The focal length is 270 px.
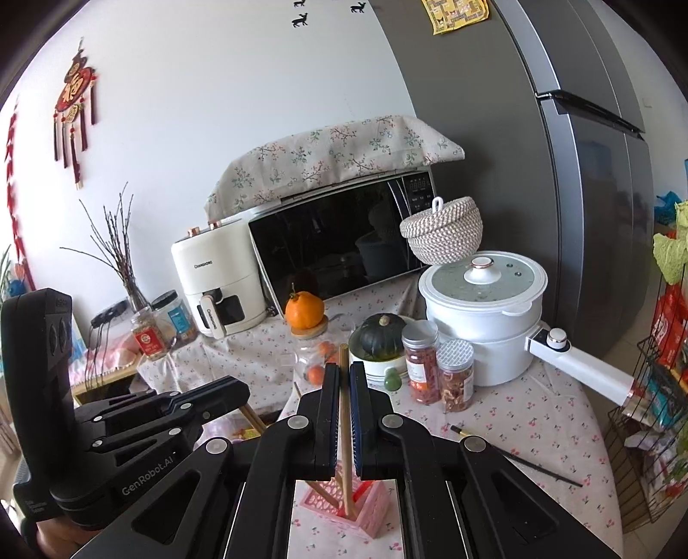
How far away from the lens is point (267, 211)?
0.55 m

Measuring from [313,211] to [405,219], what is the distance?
0.659 ft

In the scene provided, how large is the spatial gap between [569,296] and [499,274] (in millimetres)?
254

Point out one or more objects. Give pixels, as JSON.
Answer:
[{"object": "black chopstick", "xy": [515, 457]}, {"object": "long wooden stick", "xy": [345, 430]}, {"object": "pink slotted holder", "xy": [344, 508]}]

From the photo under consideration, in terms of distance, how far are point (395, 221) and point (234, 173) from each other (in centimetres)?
38.2

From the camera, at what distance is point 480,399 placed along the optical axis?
1.321 feet

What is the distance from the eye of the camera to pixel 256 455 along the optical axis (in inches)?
2.46

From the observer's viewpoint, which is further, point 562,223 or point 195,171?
point 195,171

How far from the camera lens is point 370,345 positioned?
50.0 centimetres

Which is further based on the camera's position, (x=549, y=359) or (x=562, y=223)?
(x=562, y=223)

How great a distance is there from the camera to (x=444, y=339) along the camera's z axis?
1.305ft

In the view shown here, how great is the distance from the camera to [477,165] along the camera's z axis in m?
0.61

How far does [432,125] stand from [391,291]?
0.58m

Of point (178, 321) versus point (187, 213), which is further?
point (187, 213)

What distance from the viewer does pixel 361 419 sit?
0.08 metres

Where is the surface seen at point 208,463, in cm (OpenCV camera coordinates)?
(-3.7, 4.3, 5.5)

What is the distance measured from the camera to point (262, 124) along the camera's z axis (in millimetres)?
711

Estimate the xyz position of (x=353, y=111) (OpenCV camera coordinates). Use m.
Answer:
(0.024, -0.667, 0.747)
